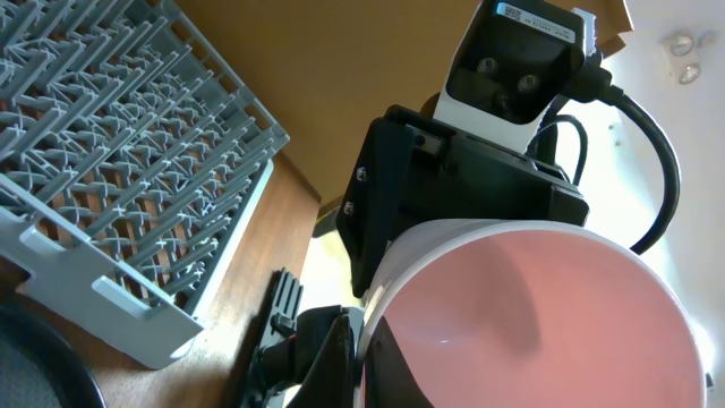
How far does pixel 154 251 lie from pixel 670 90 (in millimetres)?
3111

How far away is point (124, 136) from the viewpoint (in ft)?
1.635

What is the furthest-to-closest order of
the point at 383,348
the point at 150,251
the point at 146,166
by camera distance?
the point at 146,166, the point at 150,251, the point at 383,348

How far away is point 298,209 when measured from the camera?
0.863 m

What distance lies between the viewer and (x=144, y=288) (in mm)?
384

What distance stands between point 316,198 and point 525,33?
2.784 feet

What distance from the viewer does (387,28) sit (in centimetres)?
72.7

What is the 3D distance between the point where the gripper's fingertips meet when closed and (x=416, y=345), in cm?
5.4

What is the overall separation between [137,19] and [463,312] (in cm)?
74.3

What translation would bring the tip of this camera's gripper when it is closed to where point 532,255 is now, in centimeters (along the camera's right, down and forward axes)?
(5.4, -1.8, 2.0)

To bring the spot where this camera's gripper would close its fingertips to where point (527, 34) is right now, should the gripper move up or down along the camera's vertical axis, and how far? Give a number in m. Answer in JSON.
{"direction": "up", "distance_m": 0.100}

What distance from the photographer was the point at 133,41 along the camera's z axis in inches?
22.75

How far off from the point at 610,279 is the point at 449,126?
10.7cm

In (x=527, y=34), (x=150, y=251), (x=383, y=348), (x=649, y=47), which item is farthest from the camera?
(x=649, y=47)

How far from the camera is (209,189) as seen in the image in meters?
0.606

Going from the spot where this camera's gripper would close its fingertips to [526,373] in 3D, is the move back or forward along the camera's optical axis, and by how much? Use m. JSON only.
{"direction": "forward", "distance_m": 0.033}

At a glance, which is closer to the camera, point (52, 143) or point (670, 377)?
point (670, 377)

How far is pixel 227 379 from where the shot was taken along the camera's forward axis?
0.492 meters

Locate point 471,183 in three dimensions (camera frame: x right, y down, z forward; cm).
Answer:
(5.2, -1.0, 17.5)

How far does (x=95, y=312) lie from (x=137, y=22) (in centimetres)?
51.3

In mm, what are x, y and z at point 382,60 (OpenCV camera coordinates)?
(39, -299, 763)

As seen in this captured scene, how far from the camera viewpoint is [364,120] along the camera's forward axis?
0.853 meters

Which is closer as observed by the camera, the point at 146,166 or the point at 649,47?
the point at 146,166

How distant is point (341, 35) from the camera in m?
0.735

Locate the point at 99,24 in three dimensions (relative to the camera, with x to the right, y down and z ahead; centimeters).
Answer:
(-42.0, -28.7, 57.8)

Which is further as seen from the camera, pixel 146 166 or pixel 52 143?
pixel 146 166

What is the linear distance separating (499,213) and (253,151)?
23.54 inches
